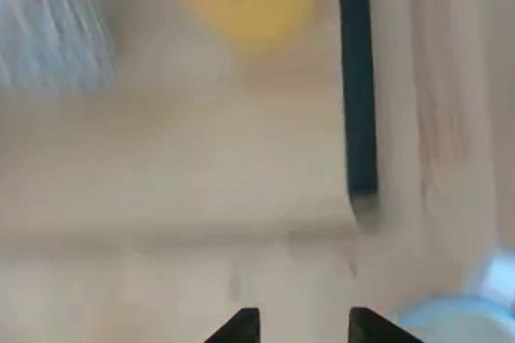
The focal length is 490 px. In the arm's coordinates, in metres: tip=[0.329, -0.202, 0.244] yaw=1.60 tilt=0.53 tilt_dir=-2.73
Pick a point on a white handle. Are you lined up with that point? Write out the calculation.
White handle: pixel (499, 283)
Going straight down, the gripper lands at: (348, 313)
Offset right in the picture ≈ 0.102 m
Offset up in the picture ≈ 0.020 m
Picture right, in the arm's axes = (cos(yaw), sin(yaw)) = (cos(1.60), sin(1.60)) = (-0.029, 1.000)
Picture up, in the arm's axes = (-sin(yaw), cos(yaw)) = (-1.000, -0.029)
Move = offset right × picture right + offset up × picture up = 0.102 × (-0.029, 1.000) + 0.020 × (-1.000, -0.029) = (-0.023, 0.101) m
New position = tip + move = (0.329, -0.202) + (-0.023, 0.101) = (0.306, -0.101) m
Distance to move = √((-0.023)² + 0.101²) = 0.104 m
Lined up (within 0.02 m)? 0.104 ≥ 0.02, so no
